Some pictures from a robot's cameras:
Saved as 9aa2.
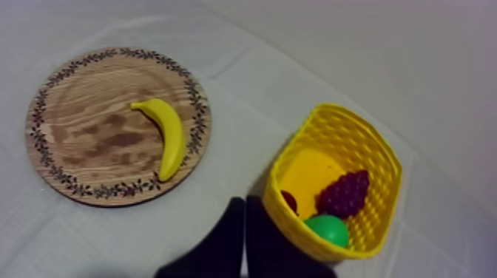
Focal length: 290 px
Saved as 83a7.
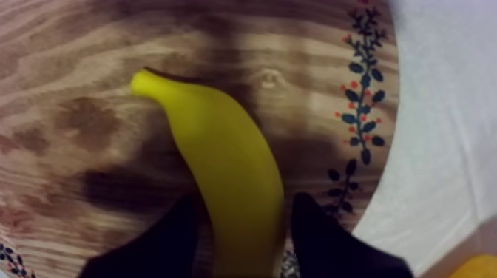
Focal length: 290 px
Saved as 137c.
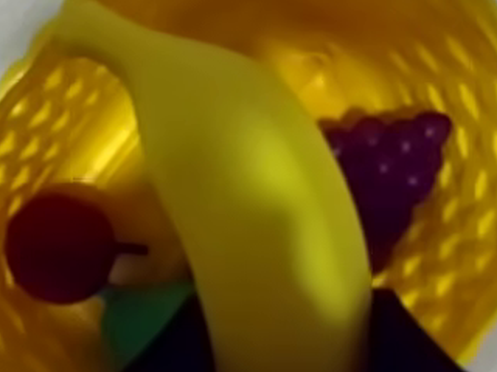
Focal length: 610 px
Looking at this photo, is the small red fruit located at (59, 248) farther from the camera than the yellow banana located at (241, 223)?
yep
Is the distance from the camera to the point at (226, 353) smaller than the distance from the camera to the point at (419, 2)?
yep
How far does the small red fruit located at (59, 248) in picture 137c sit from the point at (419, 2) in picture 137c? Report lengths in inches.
around 6.2 inches
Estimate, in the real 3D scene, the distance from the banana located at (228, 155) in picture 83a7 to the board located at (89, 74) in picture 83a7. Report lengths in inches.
around 3.1 inches
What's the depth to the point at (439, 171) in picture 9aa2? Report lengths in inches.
around 23.6 inches
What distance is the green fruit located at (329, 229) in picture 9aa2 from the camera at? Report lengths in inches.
around 14.1 inches
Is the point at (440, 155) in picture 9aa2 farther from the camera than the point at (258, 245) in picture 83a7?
yep
